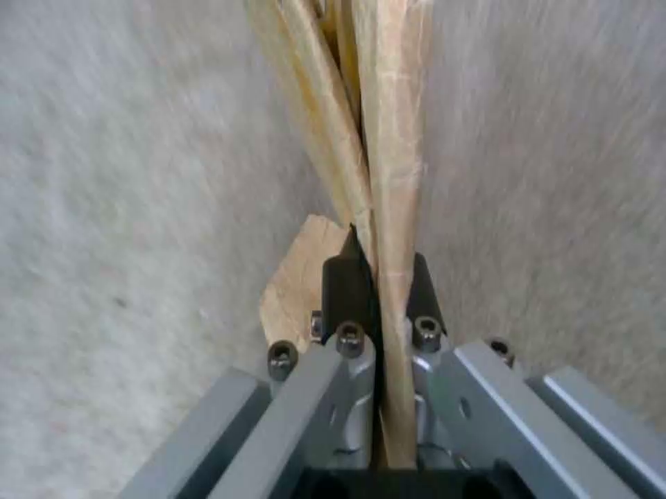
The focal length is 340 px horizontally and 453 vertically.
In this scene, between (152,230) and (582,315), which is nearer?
(582,315)

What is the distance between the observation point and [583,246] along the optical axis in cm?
16.3

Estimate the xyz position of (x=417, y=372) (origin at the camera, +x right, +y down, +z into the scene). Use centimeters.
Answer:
(2.3, 2.6, 9.4)

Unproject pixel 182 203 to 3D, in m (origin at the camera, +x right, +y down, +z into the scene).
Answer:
(-0.087, -0.020, 0.192)

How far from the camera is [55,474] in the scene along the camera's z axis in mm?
196

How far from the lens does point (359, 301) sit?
0.107 m

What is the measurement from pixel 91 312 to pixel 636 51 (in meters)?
0.308

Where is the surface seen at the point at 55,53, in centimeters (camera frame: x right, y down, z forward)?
(-17.3, -9.1, 20.8)

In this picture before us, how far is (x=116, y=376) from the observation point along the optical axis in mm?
194

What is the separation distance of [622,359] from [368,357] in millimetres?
144

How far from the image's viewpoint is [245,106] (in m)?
0.189

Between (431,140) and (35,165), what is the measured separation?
23.7 centimetres

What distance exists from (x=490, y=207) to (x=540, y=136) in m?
0.036

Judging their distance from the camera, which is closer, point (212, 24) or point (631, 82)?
point (631, 82)

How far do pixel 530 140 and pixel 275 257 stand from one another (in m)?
0.139

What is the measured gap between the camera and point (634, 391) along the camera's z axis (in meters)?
0.157

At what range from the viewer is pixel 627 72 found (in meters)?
0.163

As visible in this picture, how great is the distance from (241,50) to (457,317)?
161 millimetres

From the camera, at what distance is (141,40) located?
0.657 ft

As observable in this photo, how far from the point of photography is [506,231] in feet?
0.551
